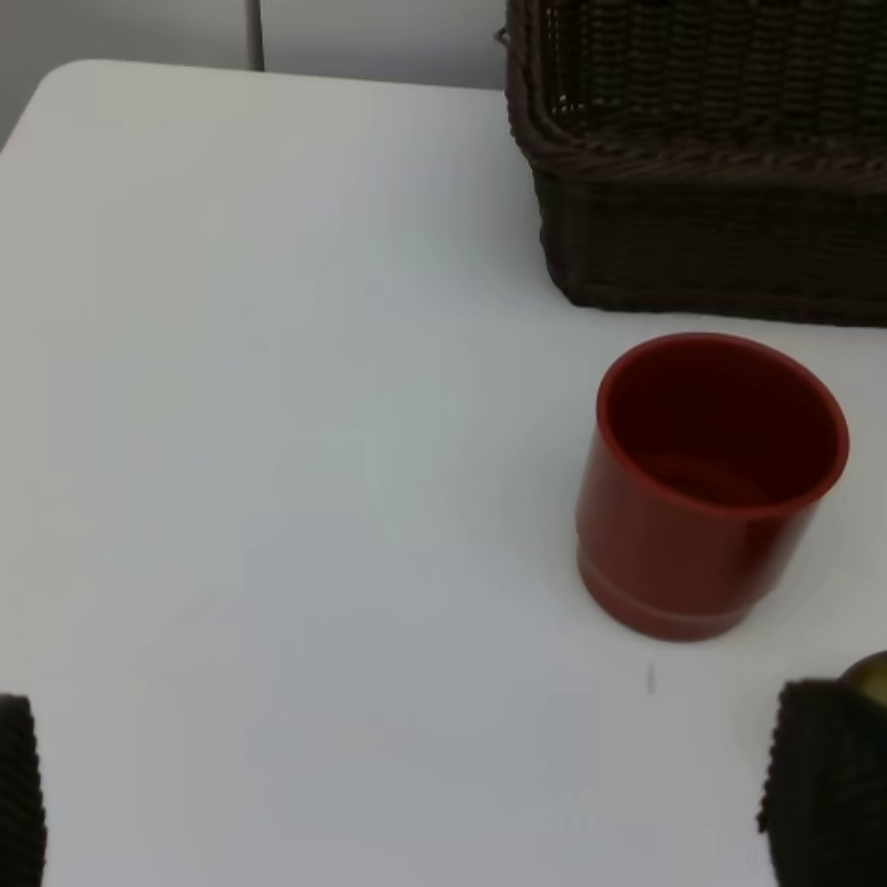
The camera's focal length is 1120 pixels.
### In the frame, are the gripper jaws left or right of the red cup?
Left.

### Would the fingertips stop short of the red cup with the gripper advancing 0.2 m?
Yes.

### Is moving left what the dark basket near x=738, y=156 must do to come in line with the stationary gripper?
Yes.

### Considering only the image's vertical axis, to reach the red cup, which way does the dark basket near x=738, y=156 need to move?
Down.

